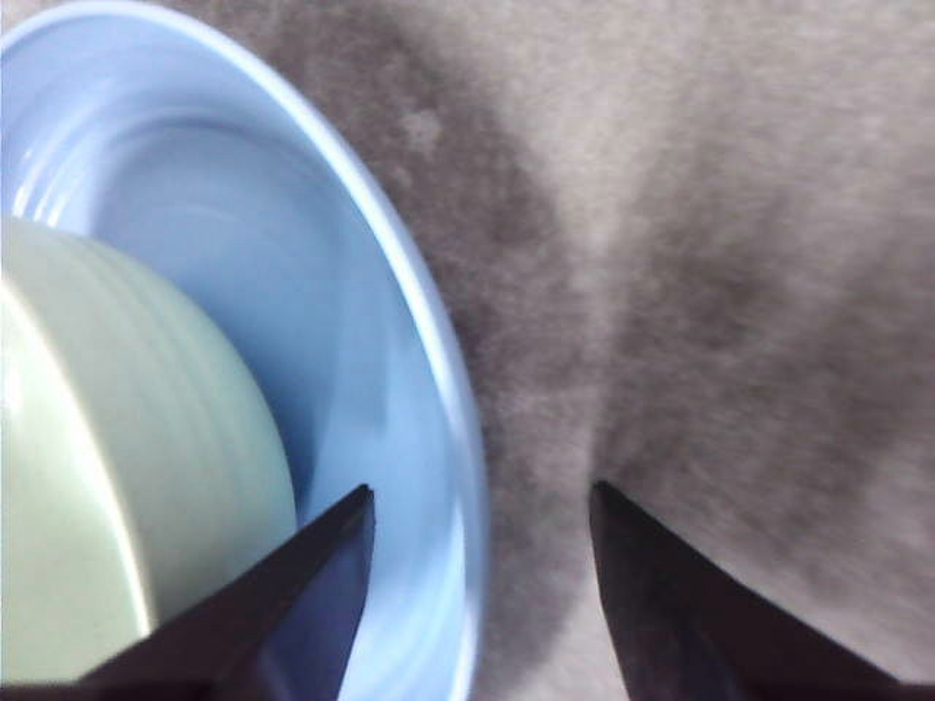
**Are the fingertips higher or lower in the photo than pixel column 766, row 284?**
lower

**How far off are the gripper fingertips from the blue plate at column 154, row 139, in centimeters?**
11.7 centimeters

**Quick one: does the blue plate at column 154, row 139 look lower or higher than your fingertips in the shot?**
higher

